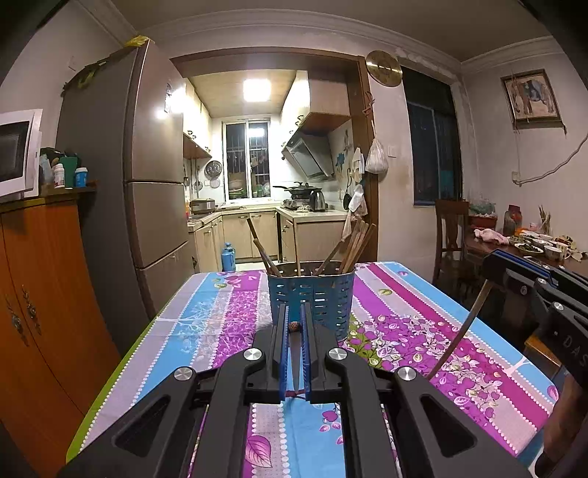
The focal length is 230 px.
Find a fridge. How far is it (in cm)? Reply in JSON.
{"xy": [123, 121], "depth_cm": 60.9}
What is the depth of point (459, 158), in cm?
175.4
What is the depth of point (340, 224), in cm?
184.7
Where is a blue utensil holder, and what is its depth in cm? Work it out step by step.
Location: (329, 292)
Opposite edges: (269, 292), (351, 303)
Size in the image = √((351 - 269)² + (303 - 292)²) = 83 px
Real size ≈ 14.5 cm
Distance = focal length · real size / size in the image = 230 · 14.5 / 83 = 40.2 cm
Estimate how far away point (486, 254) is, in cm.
82.2
